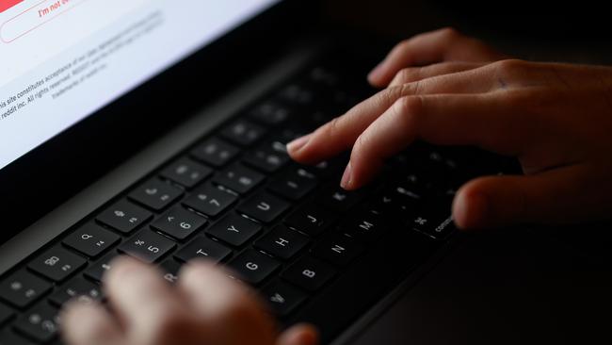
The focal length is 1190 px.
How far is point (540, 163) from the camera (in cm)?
39.7
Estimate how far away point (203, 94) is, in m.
0.47
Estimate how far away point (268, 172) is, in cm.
42.9
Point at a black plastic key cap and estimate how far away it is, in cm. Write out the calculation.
Location: (91, 239)
Endpoints: (62, 242), (120, 238)
Span in pixels = sqrt((120 - 62)^2 + (242 - 238)^2) = 58 px
Real span: about 1.9 cm
Distance = focal length * real span / span in pixels = 1190 * 1.9 / 58 = 39.0 cm
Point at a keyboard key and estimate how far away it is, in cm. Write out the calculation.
Location: (56, 264)
Endpoints: (27, 267), (86, 261)
Span in pixels = sqrt((86 - 27)^2 + (267 - 261)^2) = 59 px
Real span: about 1.9 cm
Distance = focal length * real span / span in pixels = 1190 * 1.9 / 59 = 38.3 cm
